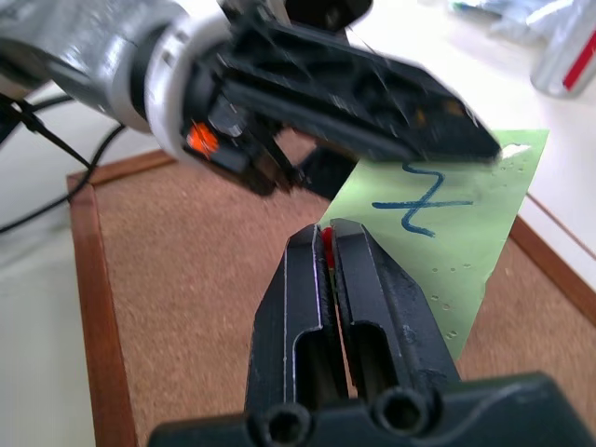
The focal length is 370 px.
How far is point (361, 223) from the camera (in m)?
0.108
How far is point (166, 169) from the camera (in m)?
0.290
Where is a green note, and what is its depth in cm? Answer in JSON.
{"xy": [441, 218], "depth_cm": 10.5}
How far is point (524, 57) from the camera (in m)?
0.409
